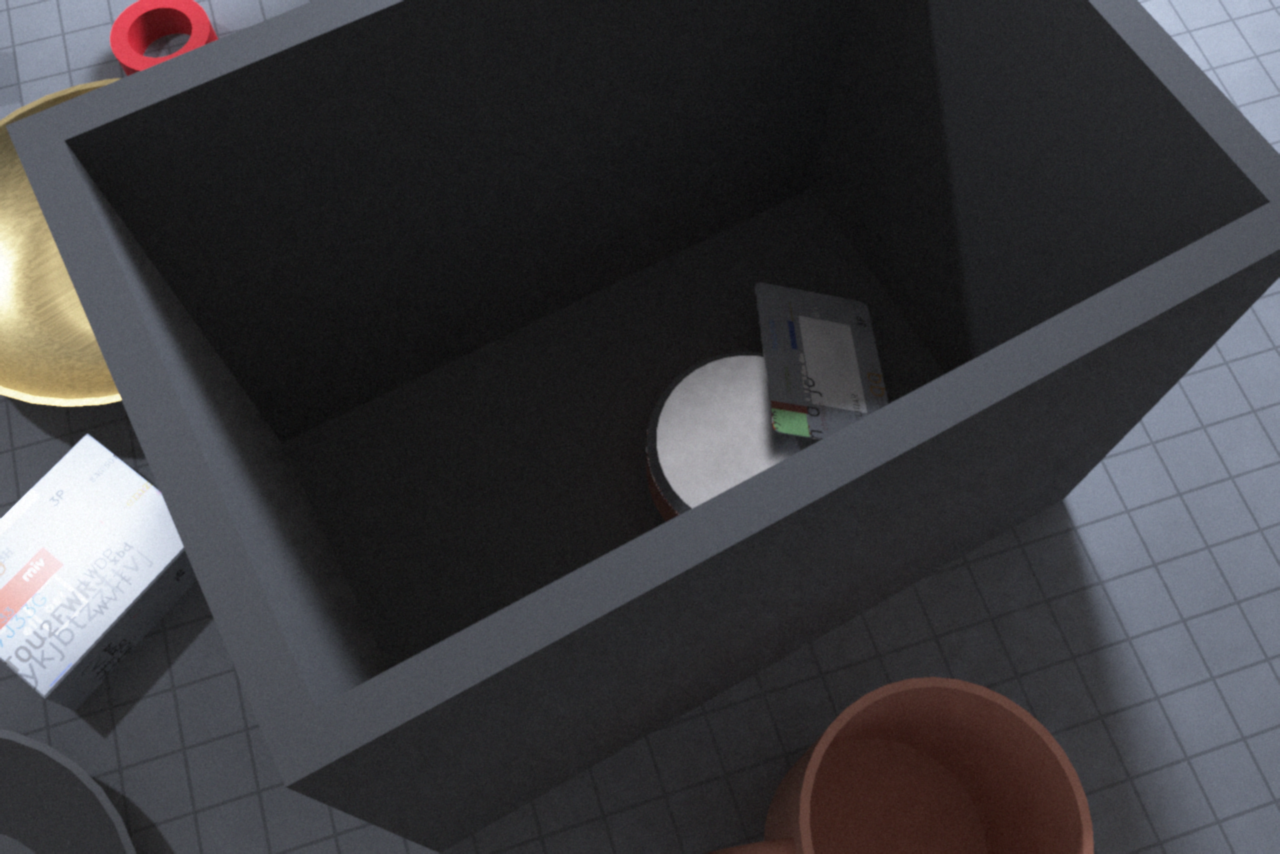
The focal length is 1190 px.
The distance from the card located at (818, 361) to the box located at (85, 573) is 310 mm.
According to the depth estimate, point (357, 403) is 529 mm from the camera.
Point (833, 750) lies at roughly 473 mm from the camera.
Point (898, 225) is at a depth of 514 mm.
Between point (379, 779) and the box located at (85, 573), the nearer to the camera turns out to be point (379, 779).
